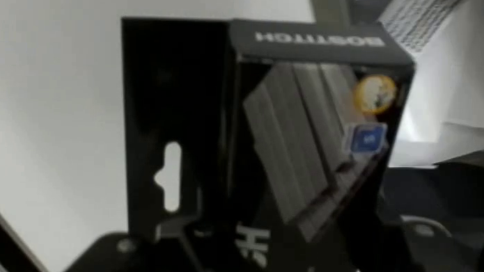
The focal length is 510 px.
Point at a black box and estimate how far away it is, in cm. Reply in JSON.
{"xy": [274, 97], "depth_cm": 12.2}
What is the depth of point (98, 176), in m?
0.420
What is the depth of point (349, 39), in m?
0.128
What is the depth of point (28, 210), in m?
0.484
